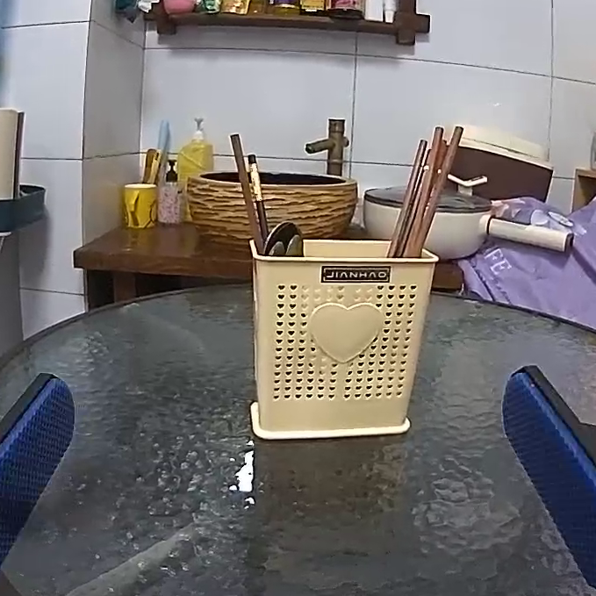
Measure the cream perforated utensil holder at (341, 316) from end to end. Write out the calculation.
True span ≈ 16.8 cm
Opposite edges: (342, 435), (345, 240)
Apparent span = √((345 − 342)² + (435 − 240)²) = 195 px
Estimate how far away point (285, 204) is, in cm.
106.9
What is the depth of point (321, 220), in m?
1.114
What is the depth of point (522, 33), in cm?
142.4
